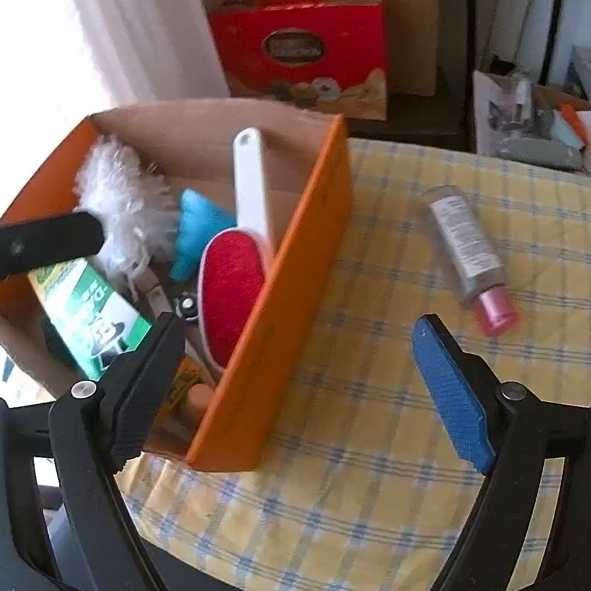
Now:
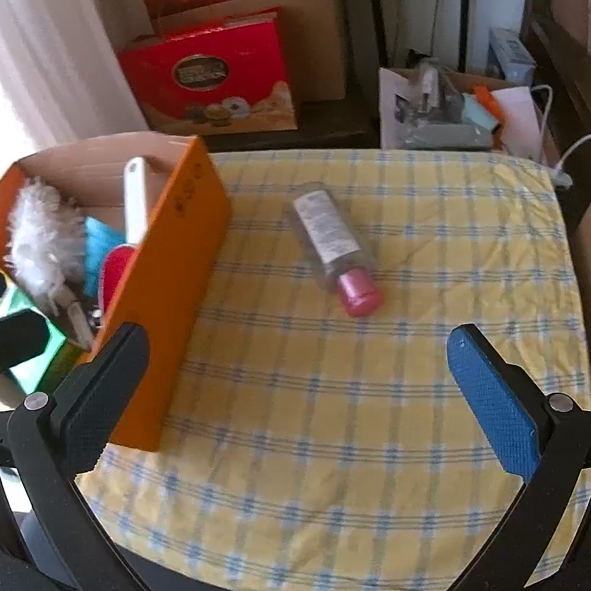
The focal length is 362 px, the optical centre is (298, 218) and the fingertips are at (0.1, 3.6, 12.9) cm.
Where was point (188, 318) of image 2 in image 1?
[307, 321]
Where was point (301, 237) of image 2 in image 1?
[434, 243]
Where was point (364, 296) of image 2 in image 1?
[504, 317]
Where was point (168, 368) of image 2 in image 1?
[279, 377]
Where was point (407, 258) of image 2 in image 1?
[533, 279]
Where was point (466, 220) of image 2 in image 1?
[583, 246]
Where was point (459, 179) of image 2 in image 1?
[576, 202]
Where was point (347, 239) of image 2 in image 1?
[489, 254]
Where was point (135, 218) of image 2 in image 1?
[247, 199]
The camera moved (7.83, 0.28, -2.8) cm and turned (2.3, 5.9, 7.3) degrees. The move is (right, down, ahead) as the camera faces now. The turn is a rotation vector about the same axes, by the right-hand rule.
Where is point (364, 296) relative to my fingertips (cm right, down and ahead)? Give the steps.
Same point in image 1: (504, 317)
Lens distortion: too large to triangulate
Depth ≈ 24.7 cm
Right of the camera = (x − centre x) × depth ÷ focal length = (364 − 298) × 24.7 ÷ 362 = 4.5 cm
Down from the camera = (y − centre y) × depth ÷ focal length = (296 − 218) × 24.7 ÷ 362 = 5.3 cm
From the fingertips = (right, down, depth) − fingertips = (4.5, 5.3, 24.7) − (0.1, 3.6, 12.9) = (4.4, 1.7, 11.8) cm
Is that point where the fingertips would close? no
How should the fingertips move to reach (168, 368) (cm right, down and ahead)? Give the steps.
Same point in image 1: (279, 377)
Lens distortion: too large to triangulate
Depth ≈ 23.7 cm
Right of the camera ≈ -9.5 cm
Down from the camera ≈ 11.0 cm
From the fingertips = (right, down, depth) − fingertips = (-9.5, 11.0, 23.7) − (0.1, 3.6, 12.9) = (-9.6, 7.4, 10.8) cm
Is that point where the fingertips would close? no
